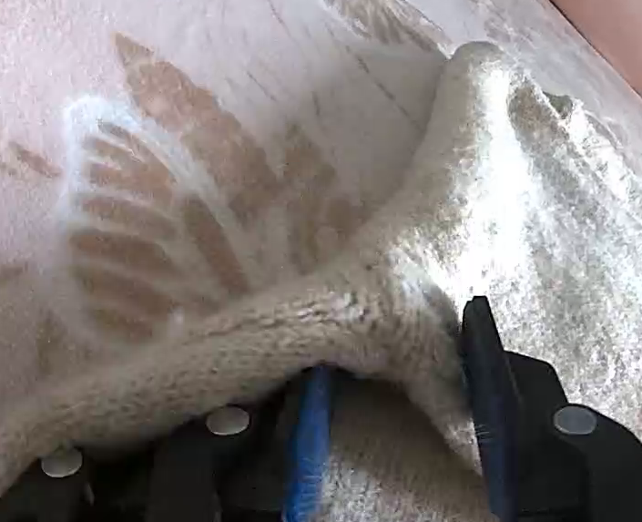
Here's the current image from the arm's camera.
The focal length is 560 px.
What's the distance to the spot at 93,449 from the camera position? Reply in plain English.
It's roughly 76 mm from the lens.
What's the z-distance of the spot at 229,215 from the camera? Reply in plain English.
That's 117 mm.
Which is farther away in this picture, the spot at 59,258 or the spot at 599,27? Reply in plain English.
That's the spot at 599,27.
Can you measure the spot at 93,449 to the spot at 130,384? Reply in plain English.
Roughly 12 mm.
